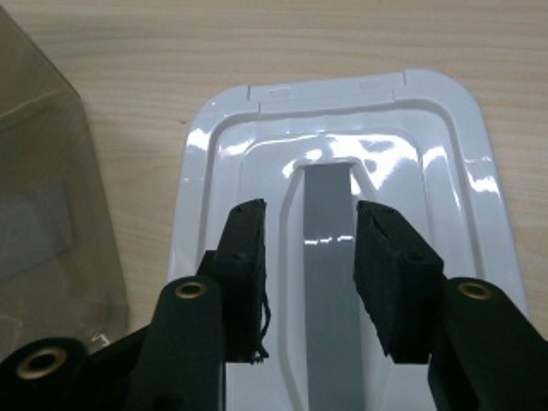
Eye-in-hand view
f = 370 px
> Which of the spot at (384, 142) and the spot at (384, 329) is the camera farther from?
That's the spot at (384, 142).
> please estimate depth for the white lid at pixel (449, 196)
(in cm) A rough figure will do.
19 centimetres, roughly.
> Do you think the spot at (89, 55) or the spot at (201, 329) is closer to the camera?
It's the spot at (201, 329).
